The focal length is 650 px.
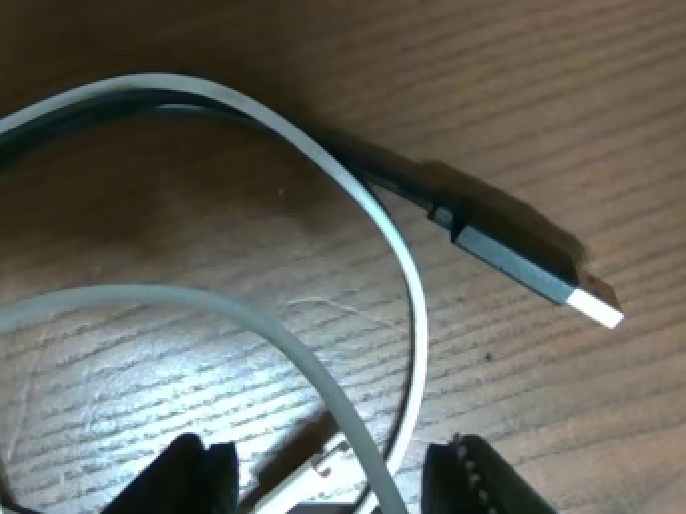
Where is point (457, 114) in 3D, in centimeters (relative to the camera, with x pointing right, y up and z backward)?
(2.4, 3.0, -13.5)

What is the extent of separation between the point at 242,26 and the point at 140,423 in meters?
0.084

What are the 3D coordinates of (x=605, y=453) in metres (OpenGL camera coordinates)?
(0.065, -0.048, -0.161)

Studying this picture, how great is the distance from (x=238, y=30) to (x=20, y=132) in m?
0.045

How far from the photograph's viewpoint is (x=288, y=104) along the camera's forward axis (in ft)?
0.423

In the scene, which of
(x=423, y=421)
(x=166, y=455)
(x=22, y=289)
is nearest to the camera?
(x=166, y=455)

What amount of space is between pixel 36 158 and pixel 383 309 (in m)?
0.077

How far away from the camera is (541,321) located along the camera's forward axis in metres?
0.150

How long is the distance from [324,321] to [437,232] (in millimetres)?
31

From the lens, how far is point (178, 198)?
0.129 m

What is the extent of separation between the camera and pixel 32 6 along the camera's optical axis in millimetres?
116

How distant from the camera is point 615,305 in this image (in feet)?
0.497

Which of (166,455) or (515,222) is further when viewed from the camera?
(515,222)

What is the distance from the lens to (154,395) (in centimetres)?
13.7

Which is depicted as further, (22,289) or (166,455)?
(22,289)

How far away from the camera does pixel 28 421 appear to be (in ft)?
0.434

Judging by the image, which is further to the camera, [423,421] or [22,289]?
[423,421]

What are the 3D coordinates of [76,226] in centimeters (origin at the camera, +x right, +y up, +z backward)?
(-5.2, 0.6, -12.6)

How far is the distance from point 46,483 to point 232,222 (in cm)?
6.8

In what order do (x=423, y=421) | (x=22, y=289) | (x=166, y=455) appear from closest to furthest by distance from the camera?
(x=166, y=455) → (x=22, y=289) → (x=423, y=421)

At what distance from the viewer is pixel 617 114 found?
0.142m

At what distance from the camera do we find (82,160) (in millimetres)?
124

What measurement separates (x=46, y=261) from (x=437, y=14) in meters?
0.092
